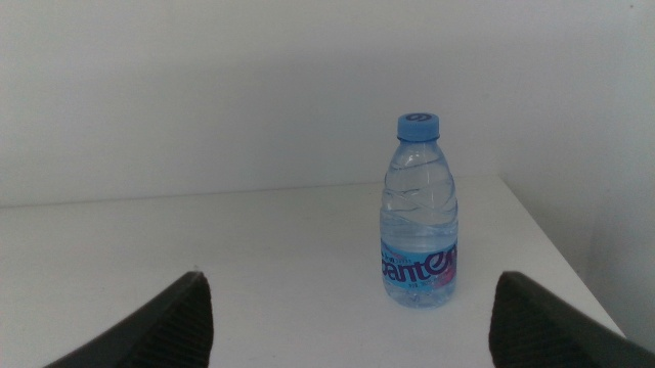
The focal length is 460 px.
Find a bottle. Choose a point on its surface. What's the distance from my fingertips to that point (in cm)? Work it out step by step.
Where the fingertips would meet: pixel (353, 307), depth ≈ 11.9 cm
Bottle: pixel (420, 200), depth ≈ 36.7 cm
Ahead = object depth − fingertip depth = 36.7 − 11.9 = 24.8 cm
Right of the fingertips ≈ 6.7 cm
Down from the fingertips ≈ -1.8 cm
Total distance = √(ahead² + right² + down²) = √(24.8² + 6.7² + (-1.8)²) = 25.8 cm
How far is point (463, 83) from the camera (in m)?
0.602
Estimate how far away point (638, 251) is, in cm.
56.1
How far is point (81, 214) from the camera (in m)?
0.631
